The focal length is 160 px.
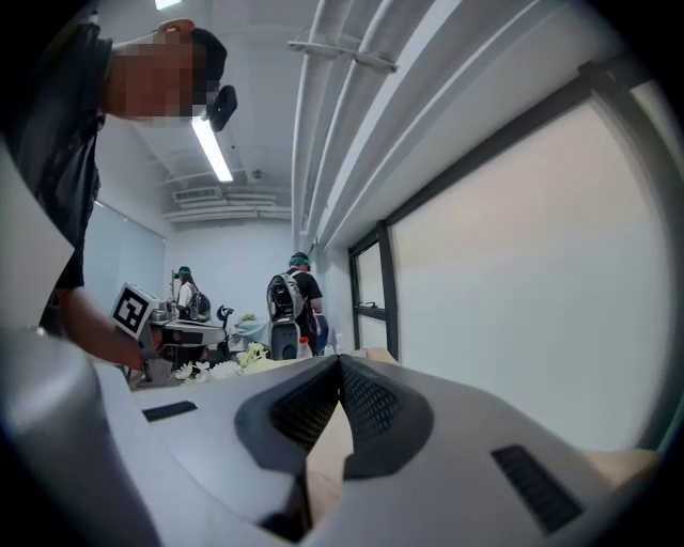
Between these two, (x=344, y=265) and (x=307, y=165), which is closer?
(x=307, y=165)

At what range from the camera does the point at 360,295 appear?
2.113 m

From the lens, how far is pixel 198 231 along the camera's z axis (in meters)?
2.506

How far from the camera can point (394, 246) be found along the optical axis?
1.343 m

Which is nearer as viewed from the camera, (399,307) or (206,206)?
(399,307)

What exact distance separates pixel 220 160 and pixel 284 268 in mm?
1958

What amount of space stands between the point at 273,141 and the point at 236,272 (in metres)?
2.211

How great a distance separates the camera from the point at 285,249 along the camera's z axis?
293.9 cm

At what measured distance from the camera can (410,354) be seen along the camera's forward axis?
1.164 meters

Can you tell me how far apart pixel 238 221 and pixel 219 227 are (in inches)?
15.82

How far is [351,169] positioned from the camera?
3.341 feet

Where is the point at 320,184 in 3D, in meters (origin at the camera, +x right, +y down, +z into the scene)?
(-0.166, -0.703, 1.129)

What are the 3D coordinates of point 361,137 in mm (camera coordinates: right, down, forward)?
(113, -794, 753)

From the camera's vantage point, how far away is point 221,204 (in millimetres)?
2286

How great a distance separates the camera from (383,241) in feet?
4.556

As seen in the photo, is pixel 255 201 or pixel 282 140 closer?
pixel 282 140

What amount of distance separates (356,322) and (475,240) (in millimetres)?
1738

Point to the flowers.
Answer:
(219, 368)
